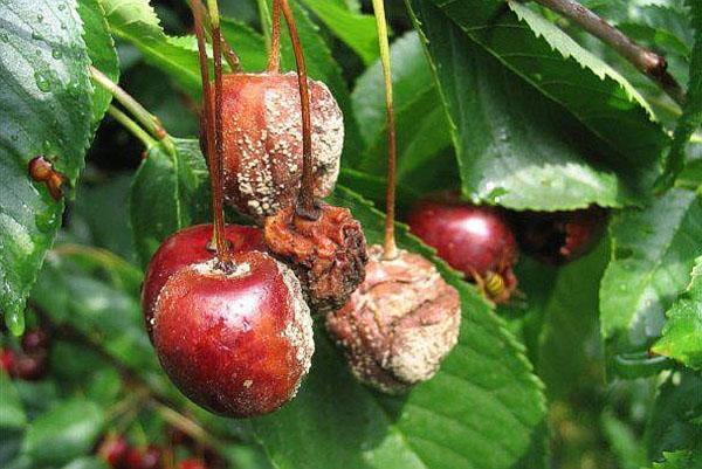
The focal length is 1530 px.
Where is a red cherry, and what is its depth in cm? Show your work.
Location: (234, 333)
Edges: (184, 268), (286, 401)
Span in the image = √((286 − 184)² + (401 − 268)²) = 168 px
Actual span ≈ 2.2 cm
Distance from the camera = focal length × actual span / span in the image = 1530 × 2.2 / 168 = 20.0 cm
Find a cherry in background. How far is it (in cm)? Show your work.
Location: (187, 255)
Edges: (142, 289), (253, 227)
Span in the image = √((253 − 142)² + (289 − 227)²) = 127 px
Actual span ≈ 1.8 cm
Distance from the camera = focal length × actual span / span in the image = 1530 × 1.8 / 127 = 21.7 cm
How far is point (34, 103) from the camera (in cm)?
21.2
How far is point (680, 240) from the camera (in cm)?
26.4
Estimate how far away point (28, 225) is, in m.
0.212
